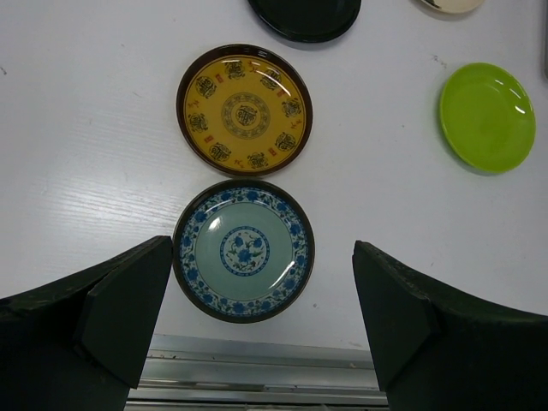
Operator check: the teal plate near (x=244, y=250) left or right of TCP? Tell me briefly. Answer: Hmm, left.
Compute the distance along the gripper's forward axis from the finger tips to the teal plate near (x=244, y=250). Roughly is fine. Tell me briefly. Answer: The teal plate near (x=244, y=250) is 114 mm ahead.
